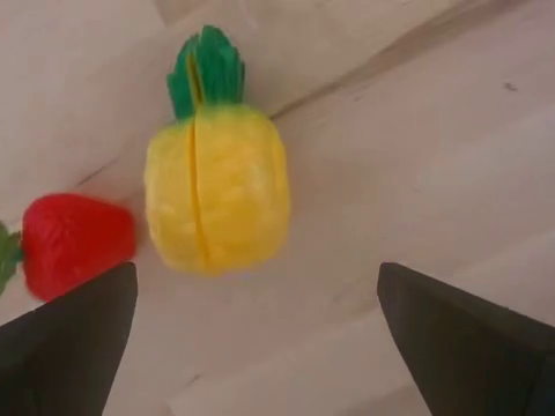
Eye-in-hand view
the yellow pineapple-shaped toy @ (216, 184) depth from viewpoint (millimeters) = 107
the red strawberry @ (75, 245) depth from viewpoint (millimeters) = 129
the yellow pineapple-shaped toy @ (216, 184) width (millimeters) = 43
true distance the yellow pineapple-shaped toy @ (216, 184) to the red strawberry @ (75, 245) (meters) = 0.057
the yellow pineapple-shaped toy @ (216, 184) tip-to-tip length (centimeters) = 8.1
